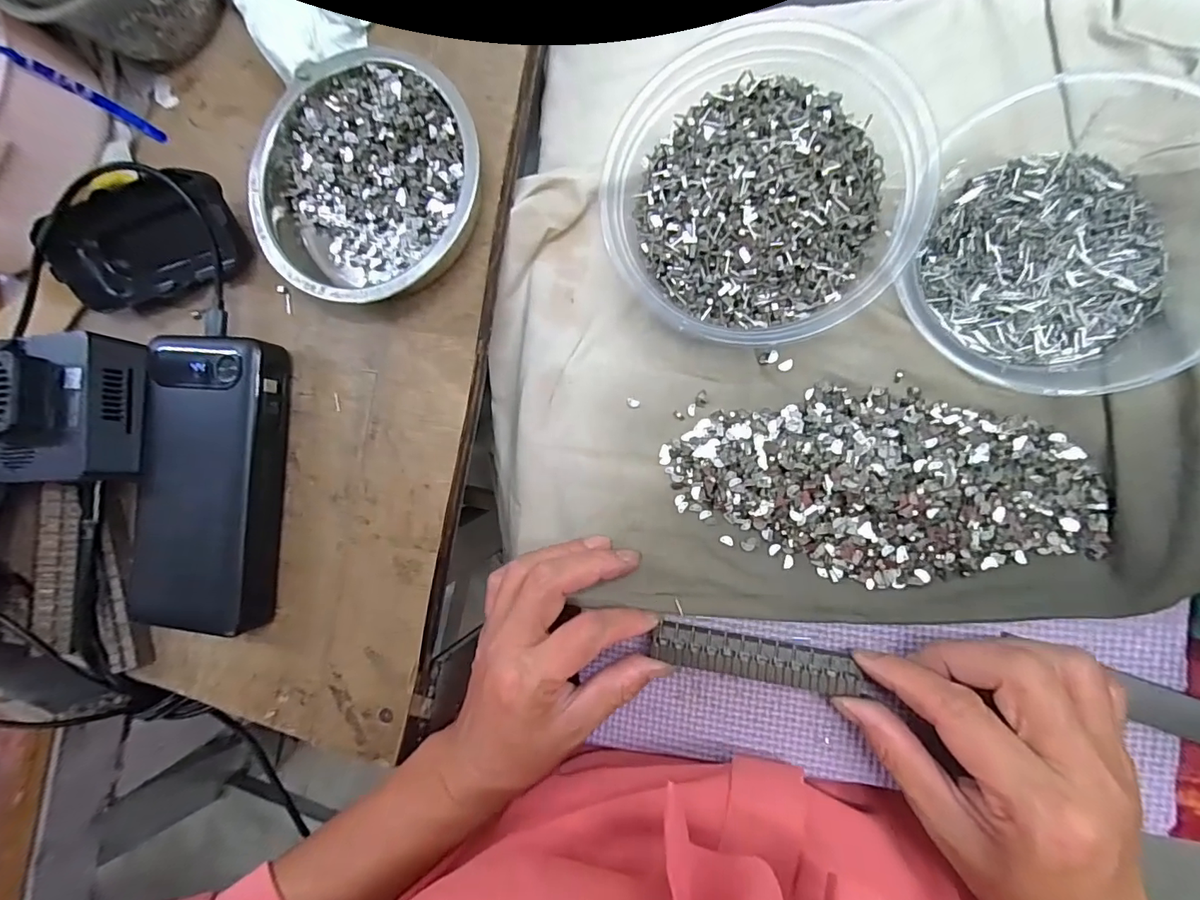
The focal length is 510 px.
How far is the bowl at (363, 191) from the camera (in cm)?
25.7
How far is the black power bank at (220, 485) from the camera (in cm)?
27.0
